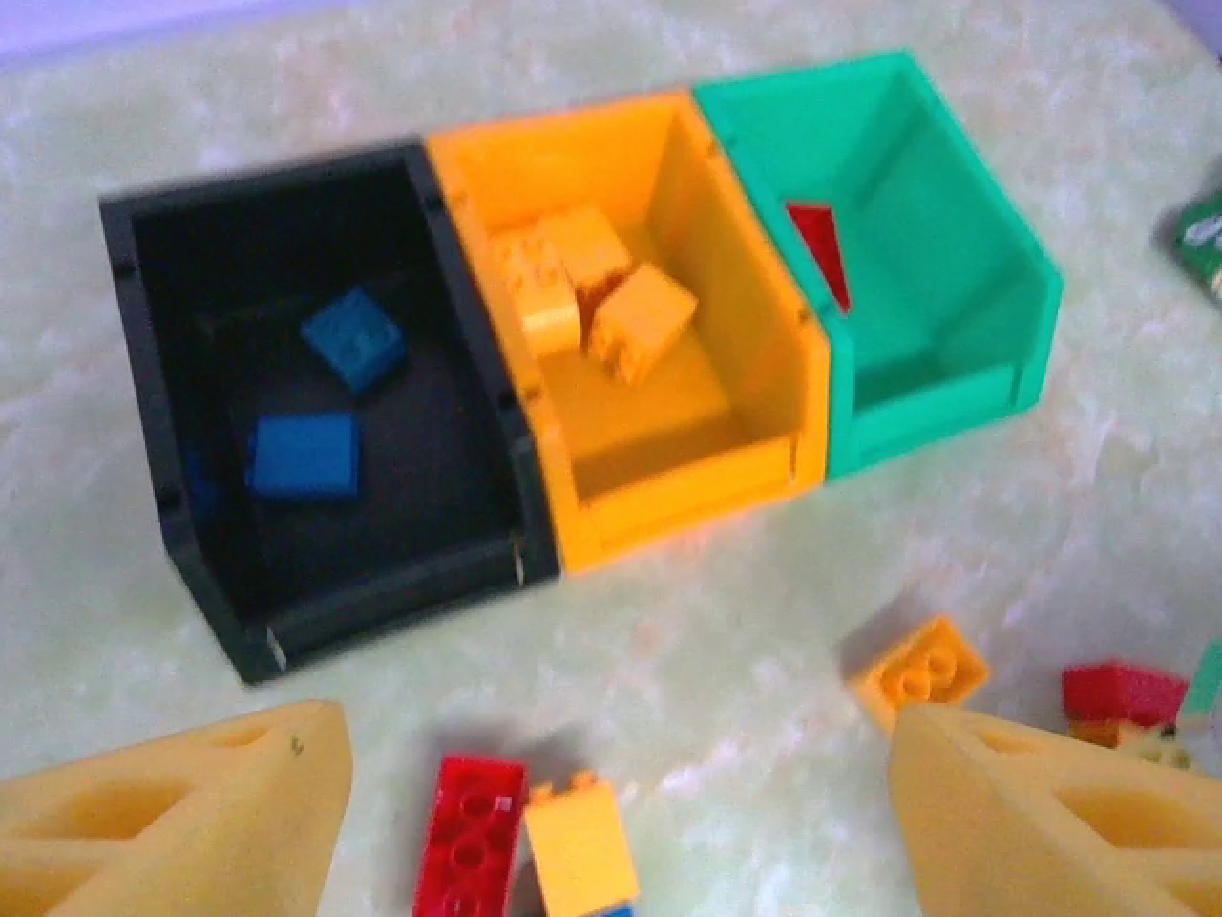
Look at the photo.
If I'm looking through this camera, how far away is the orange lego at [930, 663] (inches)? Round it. 13 inches
